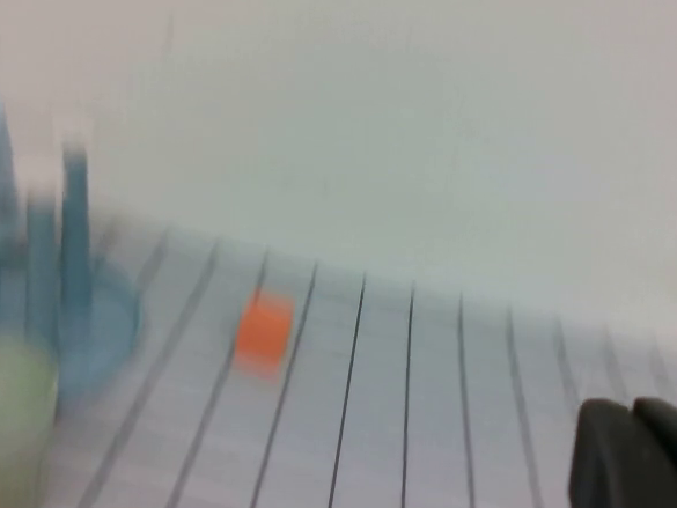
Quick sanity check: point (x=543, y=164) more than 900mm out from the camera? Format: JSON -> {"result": false}
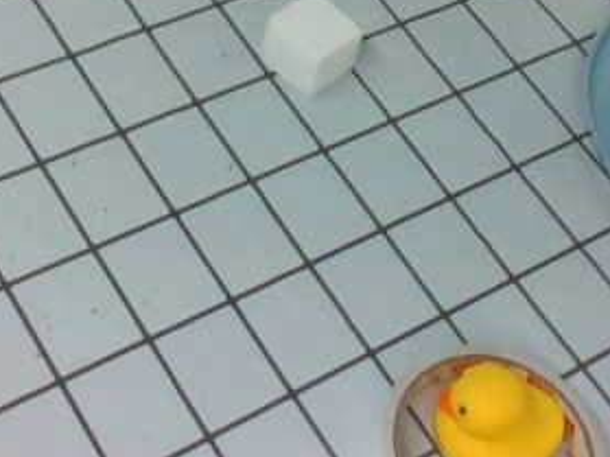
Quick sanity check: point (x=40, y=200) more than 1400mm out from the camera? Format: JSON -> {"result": false}
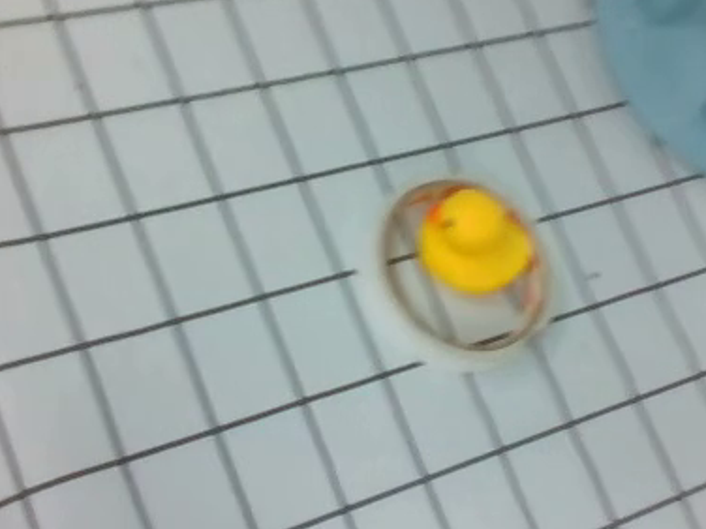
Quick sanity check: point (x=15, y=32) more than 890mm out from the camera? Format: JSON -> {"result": false}
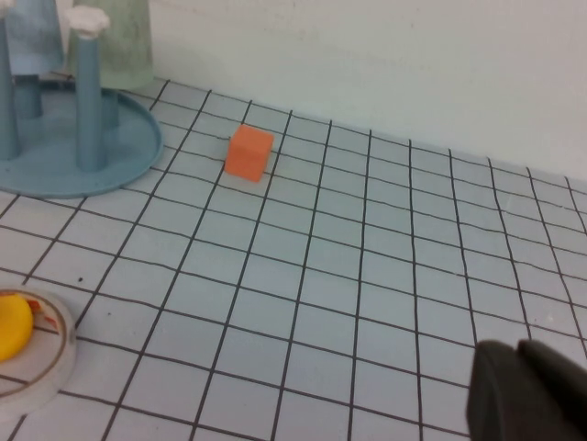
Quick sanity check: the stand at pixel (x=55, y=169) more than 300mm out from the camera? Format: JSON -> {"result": true}
